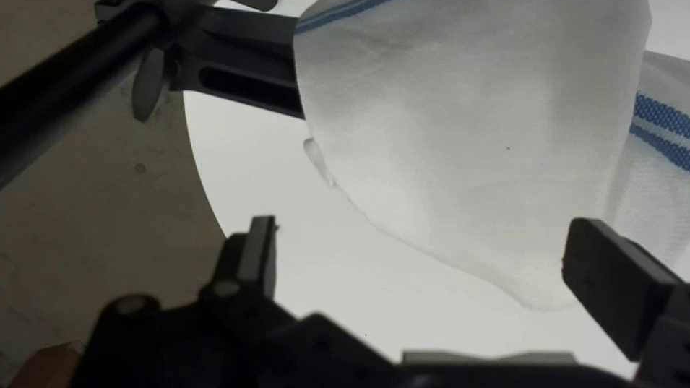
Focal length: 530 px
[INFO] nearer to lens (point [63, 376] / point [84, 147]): point [84, 147]
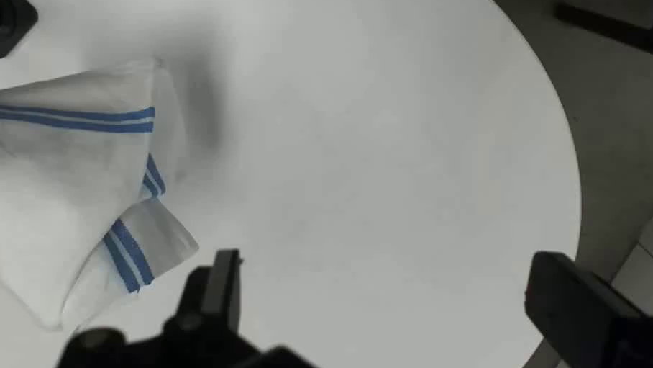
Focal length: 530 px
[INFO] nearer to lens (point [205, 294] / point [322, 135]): point [205, 294]
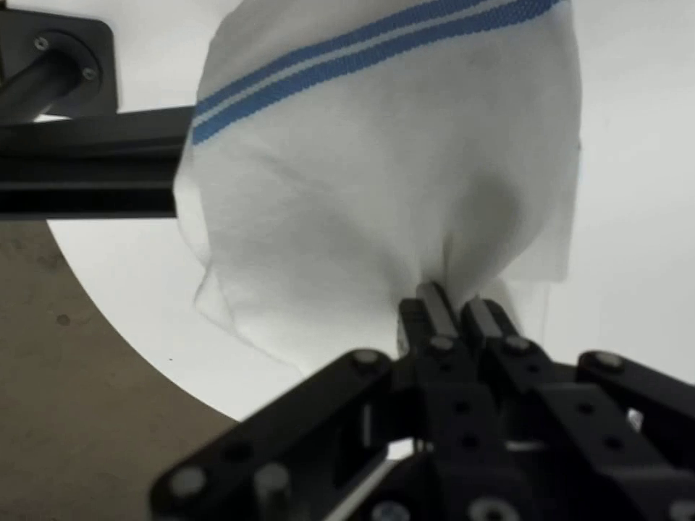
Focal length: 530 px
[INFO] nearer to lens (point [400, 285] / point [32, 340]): point [400, 285]
